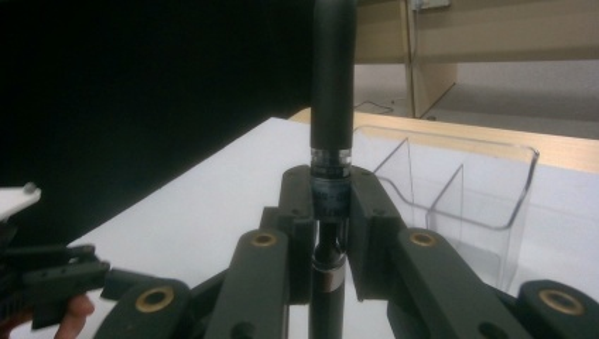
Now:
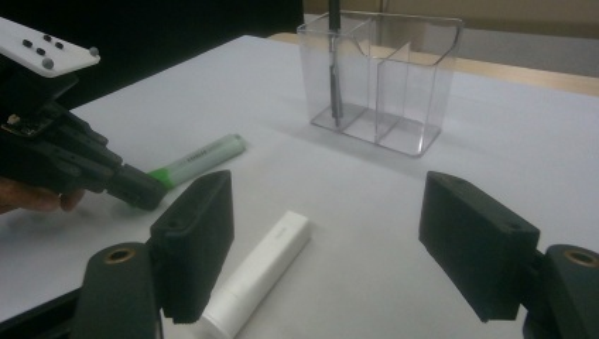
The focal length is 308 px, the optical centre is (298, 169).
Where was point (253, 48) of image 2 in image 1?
[279, 135]
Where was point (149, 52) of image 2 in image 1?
[181, 134]
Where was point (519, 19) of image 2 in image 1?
[565, 45]
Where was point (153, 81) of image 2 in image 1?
[178, 184]
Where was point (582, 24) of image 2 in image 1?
out of view
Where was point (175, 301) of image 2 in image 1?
on the gripper
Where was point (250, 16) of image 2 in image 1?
[277, 81]
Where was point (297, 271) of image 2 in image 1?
out of view
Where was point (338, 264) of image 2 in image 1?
out of view
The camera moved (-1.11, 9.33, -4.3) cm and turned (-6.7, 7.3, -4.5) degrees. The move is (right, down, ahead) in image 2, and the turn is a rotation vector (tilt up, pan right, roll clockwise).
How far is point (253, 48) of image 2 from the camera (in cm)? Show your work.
Match in image 1: (279, 135)
Lens distortion: small
Without the rotation = (279, 135) rotated by (6.7, -7.3, 4.5) degrees = (243, 94)
Parallax in y = 94 − 48 = 46 px
Pixels from centre = 94 − 169 = -75 px
Depth = (focal length × move down − pixels from centre × move ahead) ÷ parallax = (308 × 9.33 − (-75) × (-4.3)) ÷ 46 = (2873.64 − 322.5) ÷ 46 = 2551.14 ÷ 46 = 55.5 cm
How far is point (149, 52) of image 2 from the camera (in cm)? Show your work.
Match in image 1: (181, 134)
Lens distortion: small
Without the rotation = (181, 134) rotated by (6.7, -7.3, 4.5) degrees = (135, 82)
Parallax in y = 82 − 52 = 30 px
Pixels from centre = 82 − 169 = -87 px
Depth = (focal length × move down − pixels from centre × move ahead) ÷ parallax = (308 × 9.33 − (-87) × (-4.3)) ÷ 30 = (2873.64 − 374.1) ÷ 30 = 2499.54 ÷ 30 = 83.3 cm
